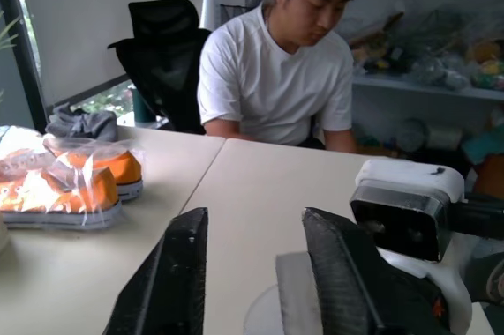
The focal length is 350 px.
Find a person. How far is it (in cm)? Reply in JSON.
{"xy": [279, 70], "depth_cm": 96.3}
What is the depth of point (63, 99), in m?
1.079
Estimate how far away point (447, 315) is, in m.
0.181
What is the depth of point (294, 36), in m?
0.878
